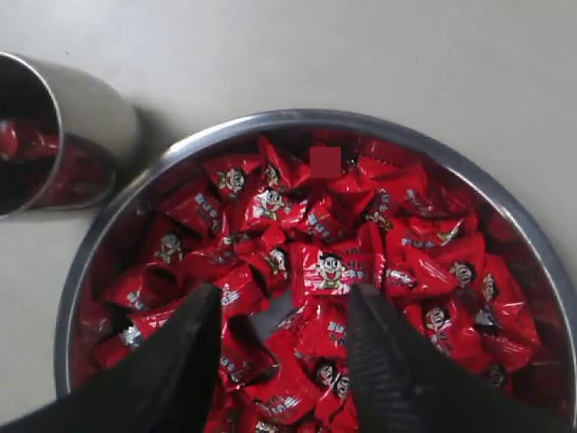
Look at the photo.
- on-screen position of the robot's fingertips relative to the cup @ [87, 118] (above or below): below
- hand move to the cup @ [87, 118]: left by 7.8 cm, up by 3.9 cm, forward by 7.7 cm
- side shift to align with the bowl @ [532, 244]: right by 10.0 cm
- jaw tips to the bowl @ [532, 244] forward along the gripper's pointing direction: 6.0 cm
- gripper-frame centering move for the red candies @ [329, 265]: right by 2.0 cm, down by 2.5 cm
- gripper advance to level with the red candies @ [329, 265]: 7.1 cm
